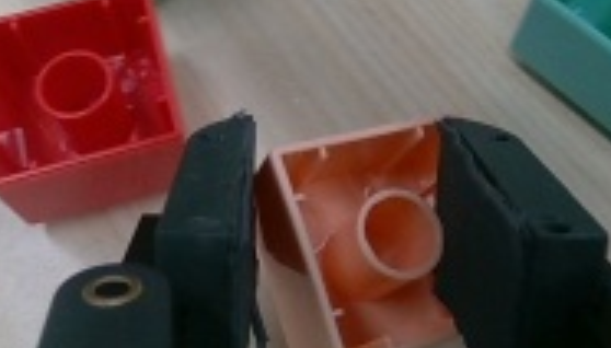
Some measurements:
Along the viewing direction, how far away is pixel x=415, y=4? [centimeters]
Estimated at 14.7 centimeters.
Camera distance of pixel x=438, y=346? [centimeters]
Around 12.0 centimeters.
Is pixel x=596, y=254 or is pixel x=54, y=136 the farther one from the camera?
I'd go with pixel x=54, y=136.
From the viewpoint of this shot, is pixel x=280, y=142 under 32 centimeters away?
Yes
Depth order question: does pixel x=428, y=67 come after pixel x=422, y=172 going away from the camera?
Yes
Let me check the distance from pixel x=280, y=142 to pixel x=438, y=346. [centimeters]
They're about 4.6 centimeters apart.
